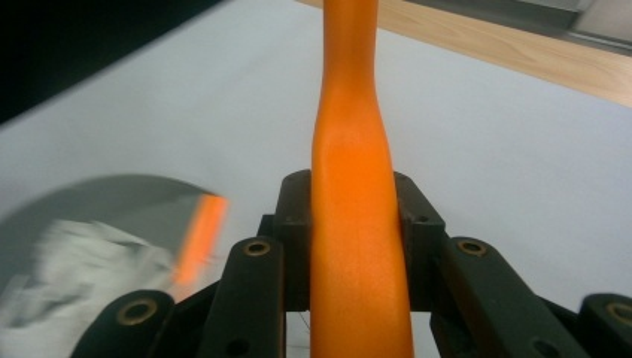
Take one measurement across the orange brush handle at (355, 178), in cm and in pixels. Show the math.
Real size ≈ 2.2 cm
Endpoints: (314, 180), (393, 178)
Size in pixels = √((393 − 314)² + (180 − 178)²) = 79 px
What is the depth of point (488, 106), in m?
0.260
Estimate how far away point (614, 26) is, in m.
1.257
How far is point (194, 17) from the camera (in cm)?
42.4
